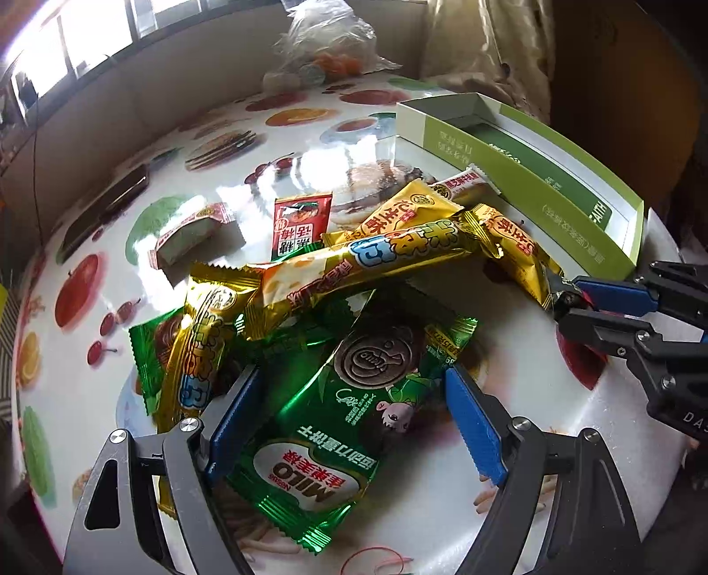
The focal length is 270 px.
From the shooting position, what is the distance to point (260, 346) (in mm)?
112

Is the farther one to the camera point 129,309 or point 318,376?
point 129,309

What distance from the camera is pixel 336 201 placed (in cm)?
18.4

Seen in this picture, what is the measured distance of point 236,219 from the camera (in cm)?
18.2

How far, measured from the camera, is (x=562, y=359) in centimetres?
11.6

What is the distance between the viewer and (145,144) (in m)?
0.334

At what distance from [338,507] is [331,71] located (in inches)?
21.90

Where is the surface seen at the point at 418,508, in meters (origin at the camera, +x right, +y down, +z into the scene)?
(0.028, 0.091, 0.088)

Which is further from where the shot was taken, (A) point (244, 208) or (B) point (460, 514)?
(A) point (244, 208)

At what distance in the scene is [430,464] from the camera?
3.86 inches

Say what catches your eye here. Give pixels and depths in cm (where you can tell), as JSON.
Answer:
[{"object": "green Milo packet", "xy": [319, 438], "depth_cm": 9.3}, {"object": "fruit-print table", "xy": [106, 248]}]

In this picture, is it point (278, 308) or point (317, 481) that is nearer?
point (317, 481)

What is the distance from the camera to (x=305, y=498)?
8.1cm

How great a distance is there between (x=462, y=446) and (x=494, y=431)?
43 millimetres

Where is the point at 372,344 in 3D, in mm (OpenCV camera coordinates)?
(8, 20, 111)

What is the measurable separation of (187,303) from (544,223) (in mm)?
229

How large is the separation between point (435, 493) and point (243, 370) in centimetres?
9.7

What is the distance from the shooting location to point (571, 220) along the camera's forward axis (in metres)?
0.137
